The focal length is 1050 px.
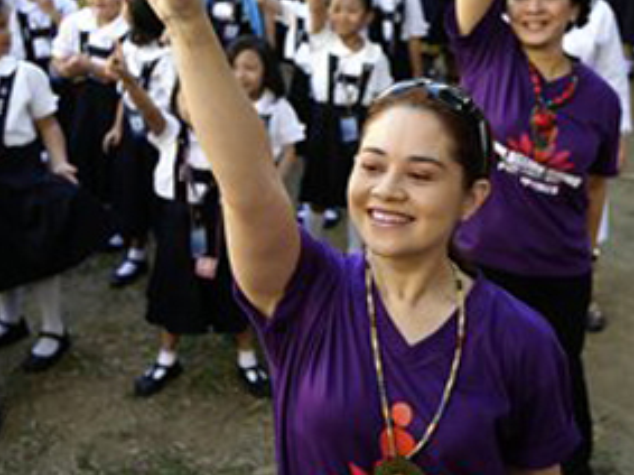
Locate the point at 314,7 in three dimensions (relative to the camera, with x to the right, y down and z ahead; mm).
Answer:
(-11, -1149, 5204)

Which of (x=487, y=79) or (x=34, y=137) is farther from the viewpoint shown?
(x=34, y=137)

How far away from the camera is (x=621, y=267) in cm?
528

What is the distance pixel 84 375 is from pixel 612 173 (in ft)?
8.02

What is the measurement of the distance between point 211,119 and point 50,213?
2.95m

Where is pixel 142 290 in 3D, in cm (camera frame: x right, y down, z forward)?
(-86, 26, 524)

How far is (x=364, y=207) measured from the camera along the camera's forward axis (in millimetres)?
1713

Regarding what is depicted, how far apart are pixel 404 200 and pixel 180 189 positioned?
2.66 m

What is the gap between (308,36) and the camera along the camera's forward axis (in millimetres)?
5428

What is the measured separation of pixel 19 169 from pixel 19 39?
1518 mm

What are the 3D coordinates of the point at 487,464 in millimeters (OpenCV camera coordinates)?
(277, 368, 1734)

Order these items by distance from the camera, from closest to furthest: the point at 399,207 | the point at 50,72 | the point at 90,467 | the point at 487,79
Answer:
the point at 399,207, the point at 487,79, the point at 90,467, the point at 50,72

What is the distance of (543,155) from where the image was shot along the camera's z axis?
9.82ft

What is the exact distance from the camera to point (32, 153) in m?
4.37

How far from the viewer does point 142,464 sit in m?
3.91

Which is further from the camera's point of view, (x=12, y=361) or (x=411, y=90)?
(x=12, y=361)

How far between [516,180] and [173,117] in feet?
5.97

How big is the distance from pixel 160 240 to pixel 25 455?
97cm

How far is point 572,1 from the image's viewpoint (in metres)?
2.99

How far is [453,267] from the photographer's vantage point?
1853mm

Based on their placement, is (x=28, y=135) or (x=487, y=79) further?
(x=28, y=135)

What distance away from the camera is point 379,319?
1766 millimetres

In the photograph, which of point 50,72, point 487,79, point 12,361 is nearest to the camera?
point 487,79
